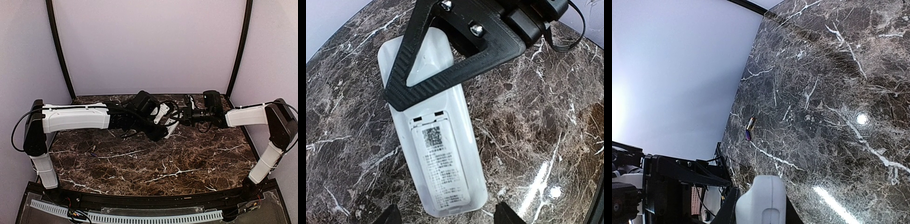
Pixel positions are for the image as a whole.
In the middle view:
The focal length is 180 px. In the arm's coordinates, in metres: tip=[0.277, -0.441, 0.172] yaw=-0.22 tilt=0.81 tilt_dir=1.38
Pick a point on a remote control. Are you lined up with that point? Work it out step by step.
Remote control: at (438, 164)
Going straight down, the gripper lands at: (449, 208)
Error right in the picture ≈ -0.006 m
Error up in the picture ≈ 0.029 m
Picture right, in the arm's axes = (cos(yaw), sin(yaw)) = (cos(-0.22), sin(-0.22)) = (0.976, -0.218)
Picture up, in the arm's axes = (-sin(yaw), cos(yaw)) = (0.218, 0.976)
Move = error right · picture right + error up · picture up = -0.006 · (0.976, -0.218) + 0.029 · (0.218, 0.976) = (0.000, 0.030) m
Target = tip + move = (0.277, -0.441) + (0.000, 0.030) = (0.277, -0.411) m
Distance to move = √(0.000² + 0.030²) = 0.030 m
Lined up (within 0.02 m)? 0.030 ≥ 0.02, so no
